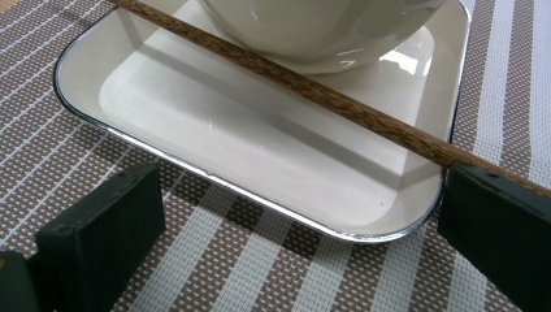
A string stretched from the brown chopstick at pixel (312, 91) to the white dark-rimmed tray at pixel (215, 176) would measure 2 inches.
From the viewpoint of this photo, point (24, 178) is 4 inches away.
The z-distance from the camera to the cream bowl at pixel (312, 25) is 3 inches.
